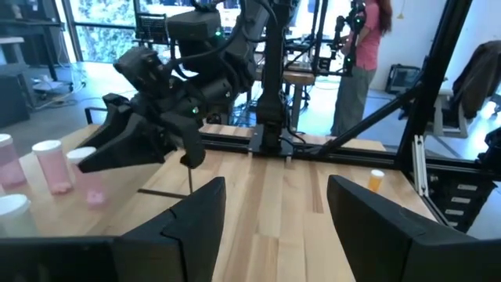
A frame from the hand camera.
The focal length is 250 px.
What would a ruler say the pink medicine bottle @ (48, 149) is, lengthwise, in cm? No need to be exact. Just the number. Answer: 7
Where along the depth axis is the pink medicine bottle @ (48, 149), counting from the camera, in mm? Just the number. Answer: 273
